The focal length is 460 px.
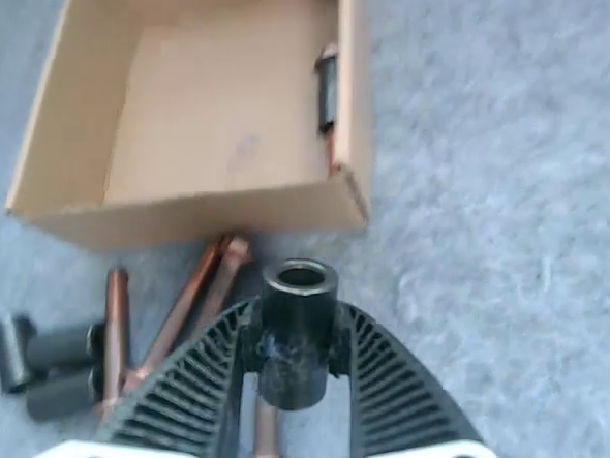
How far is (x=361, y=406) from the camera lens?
0.088 m

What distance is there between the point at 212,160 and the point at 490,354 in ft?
0.530

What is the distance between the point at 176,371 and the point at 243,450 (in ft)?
0.369

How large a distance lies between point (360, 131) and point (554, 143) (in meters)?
0.083

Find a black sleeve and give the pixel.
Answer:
[301,283]

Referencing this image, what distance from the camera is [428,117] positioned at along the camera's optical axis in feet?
0.715

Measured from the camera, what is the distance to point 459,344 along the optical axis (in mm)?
178

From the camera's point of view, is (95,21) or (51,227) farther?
(95,21)

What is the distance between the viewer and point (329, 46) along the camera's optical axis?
0.251 meters

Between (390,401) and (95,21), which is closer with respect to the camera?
(390,401)

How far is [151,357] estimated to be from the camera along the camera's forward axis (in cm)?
20.6

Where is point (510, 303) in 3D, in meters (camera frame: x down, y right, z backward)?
(0.029, 0.079, -0.177)

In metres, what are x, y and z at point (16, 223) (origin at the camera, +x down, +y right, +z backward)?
(-0.003, -0.167, -0.277)

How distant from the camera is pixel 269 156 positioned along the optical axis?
0.237m

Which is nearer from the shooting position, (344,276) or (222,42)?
(344,276)

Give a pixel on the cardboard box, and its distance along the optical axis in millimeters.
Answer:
[190, 215], 198 millimeters

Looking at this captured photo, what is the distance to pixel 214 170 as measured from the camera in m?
0.244

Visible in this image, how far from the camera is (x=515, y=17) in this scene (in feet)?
0.731
